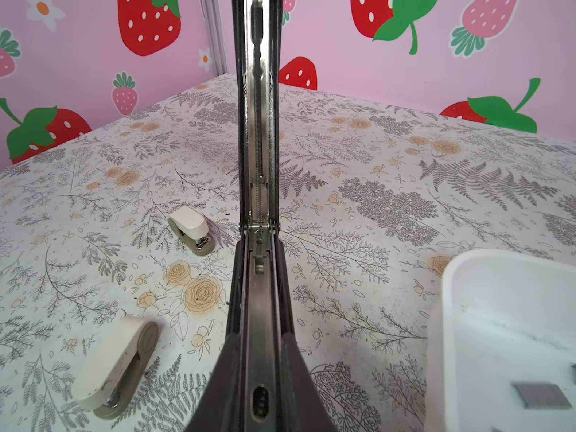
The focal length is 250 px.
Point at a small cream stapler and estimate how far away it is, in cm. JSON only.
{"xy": [106, 384], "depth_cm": 17.0}
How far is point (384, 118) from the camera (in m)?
0.486
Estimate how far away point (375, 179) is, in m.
0.356
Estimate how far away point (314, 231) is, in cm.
29.8
